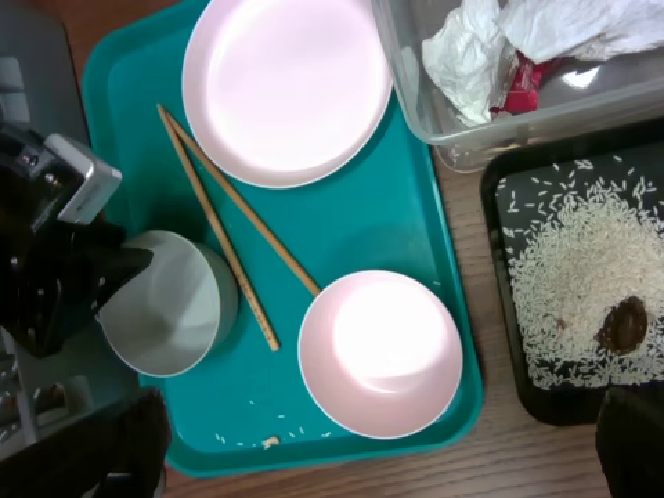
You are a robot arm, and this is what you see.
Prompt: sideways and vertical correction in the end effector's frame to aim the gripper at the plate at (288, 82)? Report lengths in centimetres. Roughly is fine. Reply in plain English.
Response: The sideways and vertical offset from the gripper's axis to the plate at (288, 82) is 8 centimetres to the left and 4 centimetres up.

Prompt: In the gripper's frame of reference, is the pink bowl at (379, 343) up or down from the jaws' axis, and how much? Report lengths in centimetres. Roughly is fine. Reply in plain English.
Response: The gripper's vertical error to the pink bowl at (379, 343), expressed in its own frame, is 14 centimetres down.

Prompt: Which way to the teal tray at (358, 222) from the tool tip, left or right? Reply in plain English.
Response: For alignment with the teal tray at (358, 222), the direction of travel is left.

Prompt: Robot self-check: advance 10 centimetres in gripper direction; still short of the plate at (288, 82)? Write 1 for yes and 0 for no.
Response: 1

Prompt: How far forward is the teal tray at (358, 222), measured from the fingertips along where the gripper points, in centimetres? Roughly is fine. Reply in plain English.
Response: The approach-axis offset between the TCP and the teal tray at (358, 222) is 27 centimetres.

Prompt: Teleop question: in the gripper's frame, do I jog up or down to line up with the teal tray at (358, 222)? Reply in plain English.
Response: In the gripper's frame, the vertical direction toward the teal tray at (358, 222) is down.

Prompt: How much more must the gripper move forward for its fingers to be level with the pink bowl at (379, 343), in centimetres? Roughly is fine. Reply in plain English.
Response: Projected onto the approach axis, the distance from the fingertips to the pink bowl at (379, 343) comes to 22 centimetres.

